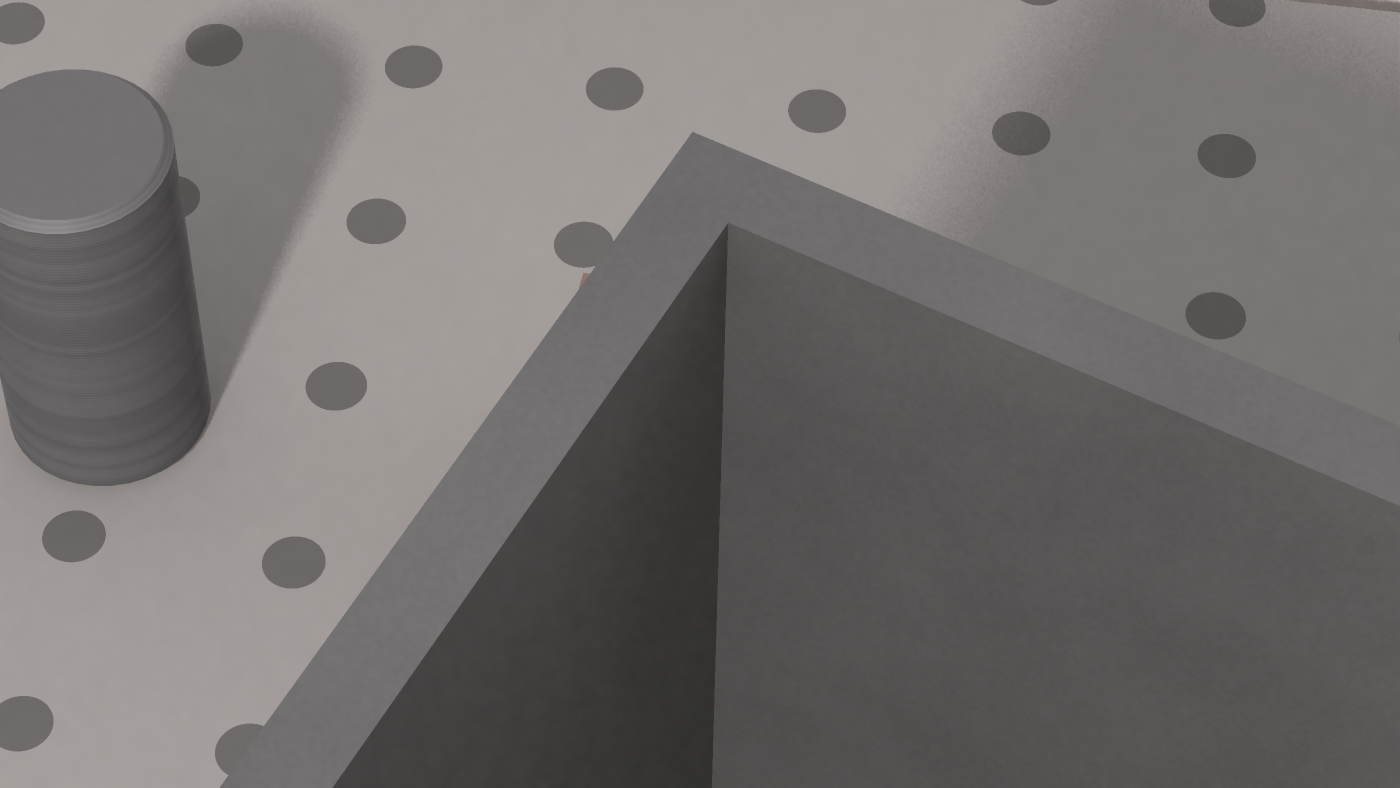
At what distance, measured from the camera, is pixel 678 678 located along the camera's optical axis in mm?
444

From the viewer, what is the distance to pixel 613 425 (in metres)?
0.385

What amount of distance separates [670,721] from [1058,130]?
206 mm

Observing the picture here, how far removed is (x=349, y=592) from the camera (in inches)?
22.52

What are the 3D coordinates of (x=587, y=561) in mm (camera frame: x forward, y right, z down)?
(395, -11, 17)

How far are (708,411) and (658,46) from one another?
0.234m

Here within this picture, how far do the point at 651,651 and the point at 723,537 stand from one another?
0.016 m

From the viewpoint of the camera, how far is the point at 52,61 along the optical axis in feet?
2.083

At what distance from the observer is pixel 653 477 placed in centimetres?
40.4

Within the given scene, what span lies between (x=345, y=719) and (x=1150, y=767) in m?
0.109

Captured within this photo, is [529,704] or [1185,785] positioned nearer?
[529,704]

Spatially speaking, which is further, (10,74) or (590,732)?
(10,74)

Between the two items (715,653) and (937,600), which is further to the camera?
(715,653)

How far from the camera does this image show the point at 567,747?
0.415 m

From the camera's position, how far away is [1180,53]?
639mm

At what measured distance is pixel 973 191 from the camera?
0.621 metres

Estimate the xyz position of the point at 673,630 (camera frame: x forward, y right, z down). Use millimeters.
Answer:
(435, -3, 26)
